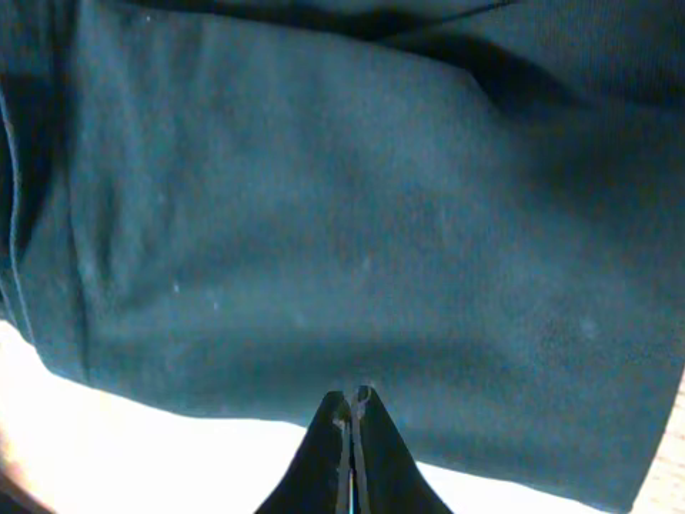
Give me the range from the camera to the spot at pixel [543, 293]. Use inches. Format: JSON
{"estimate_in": 6.1}

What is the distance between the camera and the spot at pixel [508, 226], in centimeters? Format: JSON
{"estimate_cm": 15.3}

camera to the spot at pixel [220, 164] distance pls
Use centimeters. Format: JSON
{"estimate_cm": 19.5}

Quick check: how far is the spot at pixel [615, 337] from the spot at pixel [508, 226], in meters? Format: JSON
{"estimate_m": 0.051}

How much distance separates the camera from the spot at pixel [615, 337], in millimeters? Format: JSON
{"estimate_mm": 152}

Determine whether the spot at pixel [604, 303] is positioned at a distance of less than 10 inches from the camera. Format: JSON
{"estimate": true}

